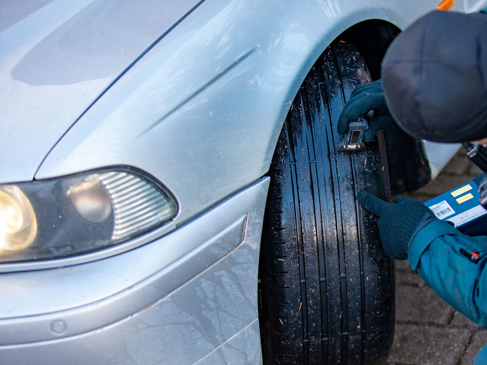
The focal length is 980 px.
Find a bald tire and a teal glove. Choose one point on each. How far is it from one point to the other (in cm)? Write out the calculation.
Bald tire: pixel (324, 235), depth ≈ 171.1 cm
Teal glove: pixel (396, 221), depth ≈ 167.7 cm
Offset across the image ≈ 12.6 cm
Depth offset = 171.1 - 167.7 = 3.4 cm
Distance = √(offset across the image² + depth offset²) = √(12.6² + 3.4²) = 13.1 cm
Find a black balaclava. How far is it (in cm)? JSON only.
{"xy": [450, 77], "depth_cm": 141.7}
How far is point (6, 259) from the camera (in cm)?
148.3
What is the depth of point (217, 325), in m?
1.627
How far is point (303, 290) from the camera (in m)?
1.726
